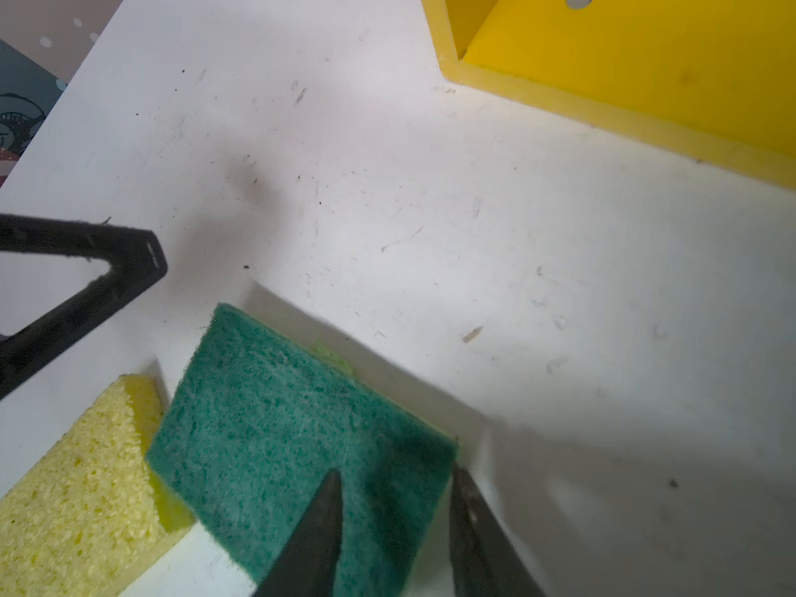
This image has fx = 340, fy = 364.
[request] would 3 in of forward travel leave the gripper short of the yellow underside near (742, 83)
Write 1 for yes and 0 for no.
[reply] 0
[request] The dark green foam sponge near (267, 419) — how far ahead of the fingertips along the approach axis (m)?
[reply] 0.030 m.
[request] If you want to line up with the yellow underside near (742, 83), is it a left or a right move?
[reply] Right.
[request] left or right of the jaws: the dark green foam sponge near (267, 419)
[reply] Left.
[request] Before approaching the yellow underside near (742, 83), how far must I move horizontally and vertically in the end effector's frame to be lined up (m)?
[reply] 0.104 m right, then 0.096 m up.
